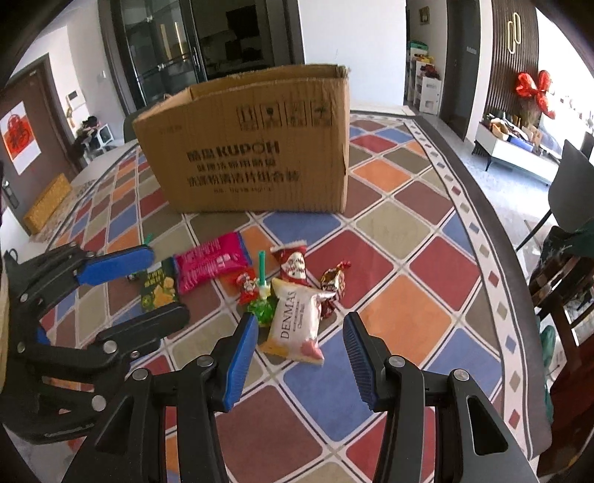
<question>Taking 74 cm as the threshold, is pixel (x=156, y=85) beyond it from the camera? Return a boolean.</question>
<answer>True</answer>
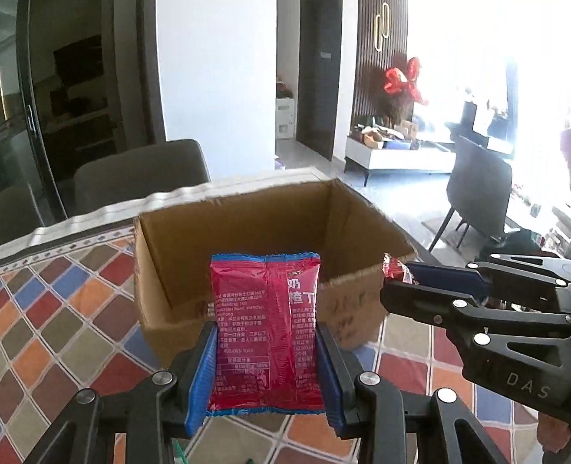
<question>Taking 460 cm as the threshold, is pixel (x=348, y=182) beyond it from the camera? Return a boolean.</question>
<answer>False</answer>
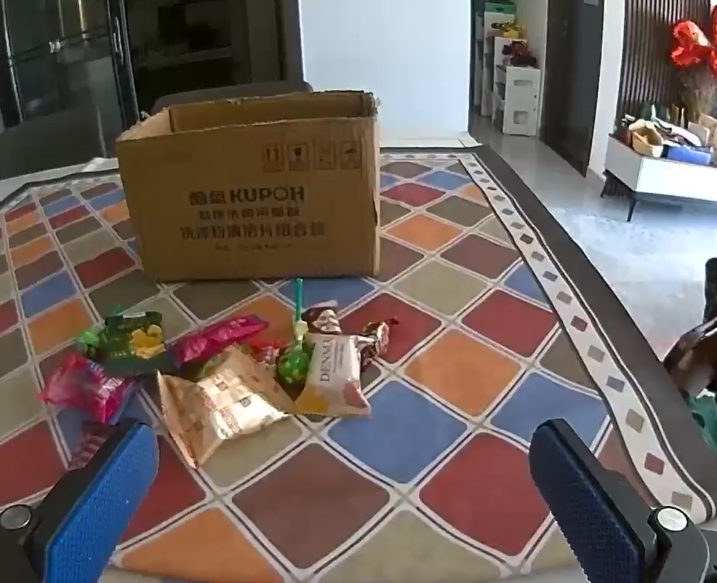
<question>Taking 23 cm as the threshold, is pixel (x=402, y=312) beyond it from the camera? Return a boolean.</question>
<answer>True</answer>
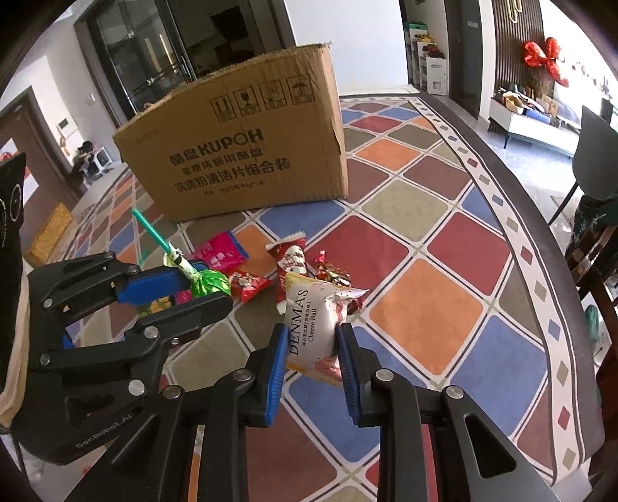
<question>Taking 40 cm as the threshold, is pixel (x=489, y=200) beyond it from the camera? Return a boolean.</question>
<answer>False</answer>
